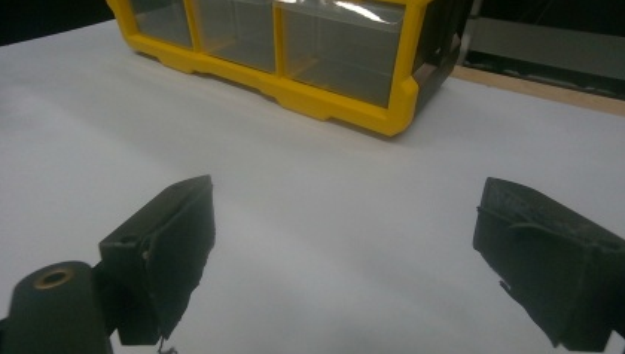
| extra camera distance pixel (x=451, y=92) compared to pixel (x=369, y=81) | 3.2 in |
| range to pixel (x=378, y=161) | 10.2 in |
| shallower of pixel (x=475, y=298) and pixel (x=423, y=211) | pixel (x=475, y=298) |
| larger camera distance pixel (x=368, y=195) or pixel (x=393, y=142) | pixel (x=393, y=142) |
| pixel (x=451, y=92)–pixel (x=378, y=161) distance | 6.1 in |
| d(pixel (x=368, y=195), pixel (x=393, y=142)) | 2.8 in |
